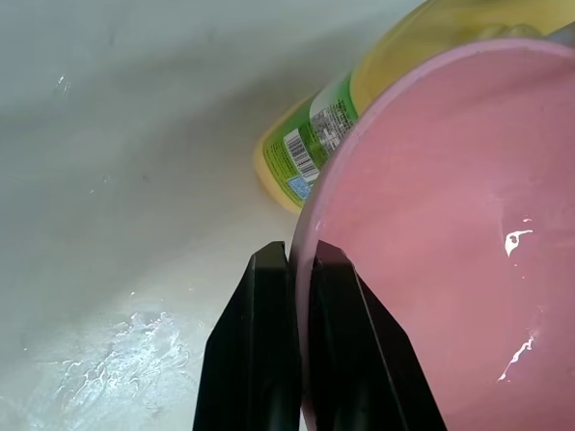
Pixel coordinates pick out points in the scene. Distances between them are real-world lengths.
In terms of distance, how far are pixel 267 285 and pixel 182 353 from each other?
17.8cm

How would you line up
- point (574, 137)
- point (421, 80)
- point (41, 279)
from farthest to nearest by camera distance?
point (41, 279), point (574, 137), point (421, 80)

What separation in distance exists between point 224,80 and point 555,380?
24.1cm

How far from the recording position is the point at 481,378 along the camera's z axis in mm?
149

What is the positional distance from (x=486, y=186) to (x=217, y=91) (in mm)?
180

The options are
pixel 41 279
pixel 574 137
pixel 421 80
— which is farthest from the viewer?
pixel 41 279

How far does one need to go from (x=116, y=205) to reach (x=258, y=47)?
0.148 metres

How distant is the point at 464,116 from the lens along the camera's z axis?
0.118 metres

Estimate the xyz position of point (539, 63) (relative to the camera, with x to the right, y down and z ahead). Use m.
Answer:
(0.066, -0.040, 0.101)

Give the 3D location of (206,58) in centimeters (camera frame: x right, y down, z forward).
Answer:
(-5.4, -10.5, 25.2)

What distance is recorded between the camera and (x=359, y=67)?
0.171m

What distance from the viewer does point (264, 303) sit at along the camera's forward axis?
0.066 metres

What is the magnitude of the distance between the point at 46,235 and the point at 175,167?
0.267 ft

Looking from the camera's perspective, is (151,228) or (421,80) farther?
(151,228)

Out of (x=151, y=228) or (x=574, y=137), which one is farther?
(x=151, y=228)

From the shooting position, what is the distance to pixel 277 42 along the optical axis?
280 mm

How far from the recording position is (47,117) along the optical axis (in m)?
0.202

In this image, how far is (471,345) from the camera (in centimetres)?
14.9

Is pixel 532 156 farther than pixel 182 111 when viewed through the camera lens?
No

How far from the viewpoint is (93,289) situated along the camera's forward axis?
0.205m

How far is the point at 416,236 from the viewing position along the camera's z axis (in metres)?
0.137

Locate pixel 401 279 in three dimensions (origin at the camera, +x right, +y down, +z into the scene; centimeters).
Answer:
(4.1, 2.3, 13.8)
